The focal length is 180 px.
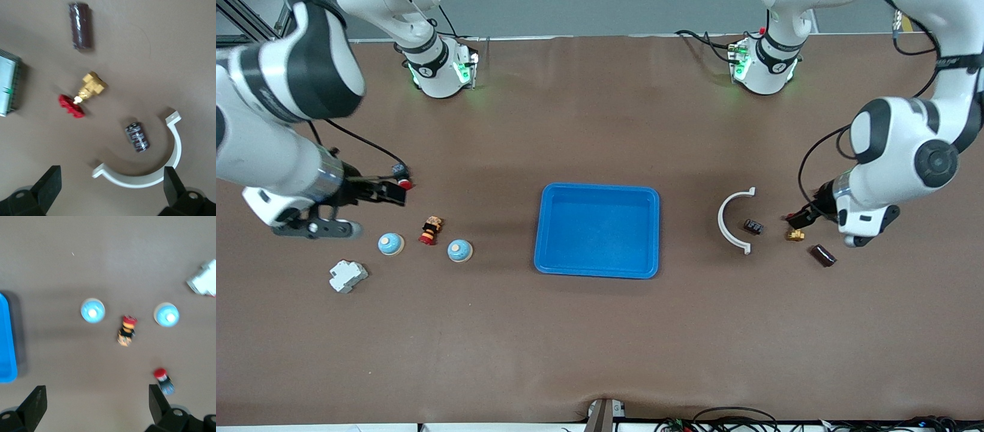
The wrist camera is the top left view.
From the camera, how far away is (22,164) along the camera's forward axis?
0.380 meters

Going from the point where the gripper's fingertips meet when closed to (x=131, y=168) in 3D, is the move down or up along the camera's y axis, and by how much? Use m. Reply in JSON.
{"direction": "down", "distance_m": 0.057}

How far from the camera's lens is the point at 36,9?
0.922 ft

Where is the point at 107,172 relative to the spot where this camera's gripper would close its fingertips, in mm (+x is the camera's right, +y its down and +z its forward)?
(-4, 62, 173)

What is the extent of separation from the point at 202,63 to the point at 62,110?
253 millimetres

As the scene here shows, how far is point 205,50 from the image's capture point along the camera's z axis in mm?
261

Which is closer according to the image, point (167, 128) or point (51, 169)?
point (51, 169)

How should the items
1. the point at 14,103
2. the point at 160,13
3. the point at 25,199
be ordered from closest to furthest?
1. the point at 25,199
2. the point at 160,13
3. the point at 14,103

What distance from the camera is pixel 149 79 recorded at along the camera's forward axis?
0.289 metres

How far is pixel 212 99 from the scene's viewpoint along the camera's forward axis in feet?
0.928

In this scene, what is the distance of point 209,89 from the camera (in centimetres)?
27.9

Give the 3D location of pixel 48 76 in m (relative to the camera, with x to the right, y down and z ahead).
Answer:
(-0.102, -0.055, 0.312)

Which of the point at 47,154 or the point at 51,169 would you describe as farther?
the point at 47,154

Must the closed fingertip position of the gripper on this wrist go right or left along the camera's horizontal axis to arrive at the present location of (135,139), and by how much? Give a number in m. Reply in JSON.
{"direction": "right", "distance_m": 0.043}

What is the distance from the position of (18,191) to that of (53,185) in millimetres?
32

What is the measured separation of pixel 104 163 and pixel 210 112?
8.76 inches

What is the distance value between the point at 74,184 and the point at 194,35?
365mm

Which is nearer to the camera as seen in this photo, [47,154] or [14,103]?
[14,103]

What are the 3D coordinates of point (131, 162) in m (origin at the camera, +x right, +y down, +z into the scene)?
(0.046, 0.109, 0.344)

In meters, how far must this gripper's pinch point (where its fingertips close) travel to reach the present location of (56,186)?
0.050

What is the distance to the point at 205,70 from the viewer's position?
271 millimetres

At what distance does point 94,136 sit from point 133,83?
12.5 cm

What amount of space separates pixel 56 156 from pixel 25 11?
26.3 cm

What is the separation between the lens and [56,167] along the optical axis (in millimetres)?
146

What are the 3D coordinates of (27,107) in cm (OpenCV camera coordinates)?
(-14.9, 0.0, 33.7)

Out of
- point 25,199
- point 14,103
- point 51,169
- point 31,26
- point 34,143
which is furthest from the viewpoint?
point 34,143

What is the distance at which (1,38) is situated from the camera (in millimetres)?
303
